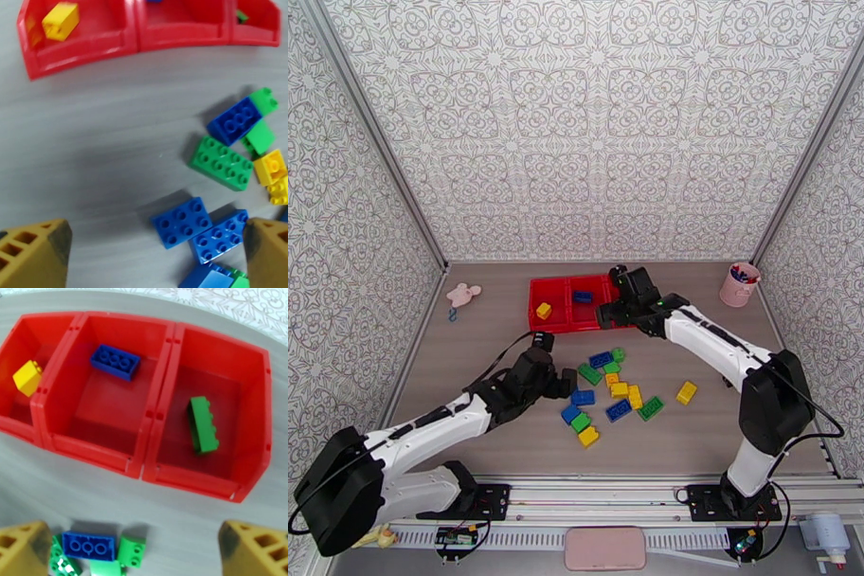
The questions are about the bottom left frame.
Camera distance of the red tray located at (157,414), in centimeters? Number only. 18.2
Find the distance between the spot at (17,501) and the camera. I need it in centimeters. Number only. 24.3
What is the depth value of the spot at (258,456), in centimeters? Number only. 17.9
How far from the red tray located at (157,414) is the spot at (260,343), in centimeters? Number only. 27.1
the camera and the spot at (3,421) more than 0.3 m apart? no
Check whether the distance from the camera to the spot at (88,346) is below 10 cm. no
